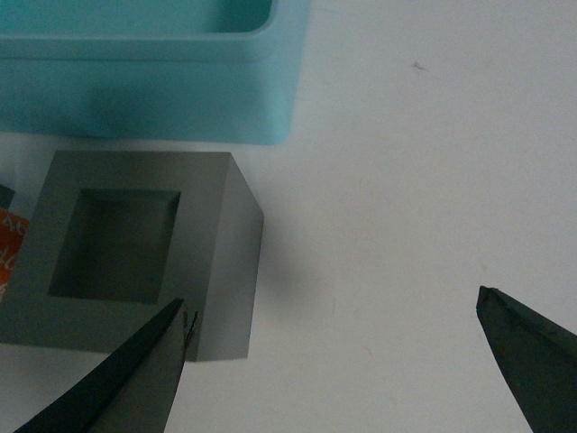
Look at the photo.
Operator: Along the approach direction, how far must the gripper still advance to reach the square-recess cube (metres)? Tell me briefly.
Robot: Roughly 0.061m ahead of the tips.
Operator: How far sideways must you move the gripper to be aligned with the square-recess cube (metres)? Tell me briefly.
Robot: Roughly 0.079m left for the square-recess cube.
